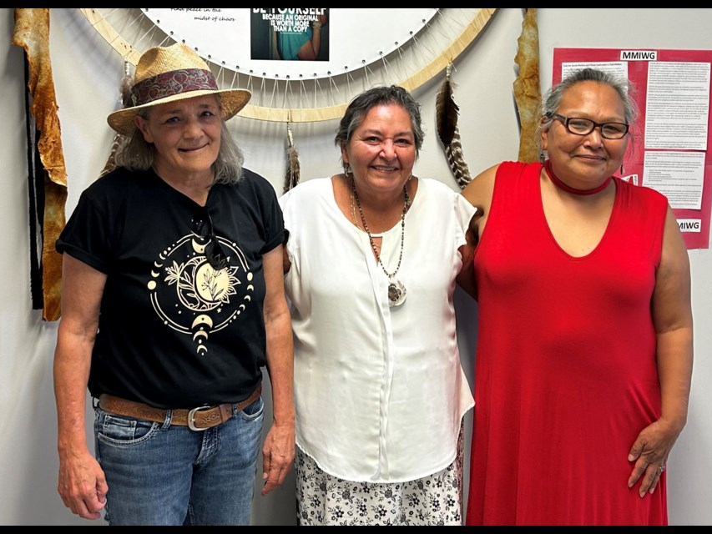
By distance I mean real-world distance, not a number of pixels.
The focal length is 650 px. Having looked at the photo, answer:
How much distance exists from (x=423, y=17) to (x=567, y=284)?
2.51 feet

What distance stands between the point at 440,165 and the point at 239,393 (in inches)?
31.9

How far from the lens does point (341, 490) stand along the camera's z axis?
4.81 feet

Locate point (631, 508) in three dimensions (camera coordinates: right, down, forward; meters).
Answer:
(0.64, 0.57, 1.52)

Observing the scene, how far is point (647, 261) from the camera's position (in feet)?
4.77

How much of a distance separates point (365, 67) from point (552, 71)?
1.63ft

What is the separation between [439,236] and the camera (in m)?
1.49

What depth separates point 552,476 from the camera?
1.51 metres

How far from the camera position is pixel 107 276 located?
4.12 ft

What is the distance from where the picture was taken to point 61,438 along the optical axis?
50.2 inches

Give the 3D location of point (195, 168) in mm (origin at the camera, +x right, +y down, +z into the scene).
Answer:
(-303, -186, 1242)

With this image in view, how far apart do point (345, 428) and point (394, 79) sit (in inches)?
34.8

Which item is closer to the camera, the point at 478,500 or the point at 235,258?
the point at 235,258

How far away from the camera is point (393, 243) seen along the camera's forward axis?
1.47 m

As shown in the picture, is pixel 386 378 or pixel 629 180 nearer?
pixel 386 378

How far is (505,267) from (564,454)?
0.45 m

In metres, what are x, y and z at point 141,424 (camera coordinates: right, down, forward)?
(-0.41, 0.30, 1.27)

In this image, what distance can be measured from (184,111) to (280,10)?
1.74ft

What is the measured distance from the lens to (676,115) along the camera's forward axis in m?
1.74

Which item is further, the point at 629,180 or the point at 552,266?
the point at 629,180

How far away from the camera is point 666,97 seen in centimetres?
173
